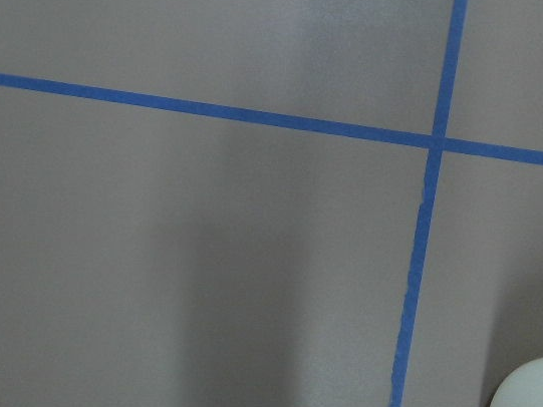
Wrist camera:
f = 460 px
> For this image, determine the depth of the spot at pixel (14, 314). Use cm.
37.8 centimeters
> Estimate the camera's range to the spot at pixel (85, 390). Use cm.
37.1 centimeters
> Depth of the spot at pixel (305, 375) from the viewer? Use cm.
35.5 centimeters
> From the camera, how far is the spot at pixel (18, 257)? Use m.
0.379 meters
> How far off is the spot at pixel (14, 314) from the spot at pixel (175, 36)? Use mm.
262 millimeters
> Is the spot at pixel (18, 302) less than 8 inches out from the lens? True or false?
False
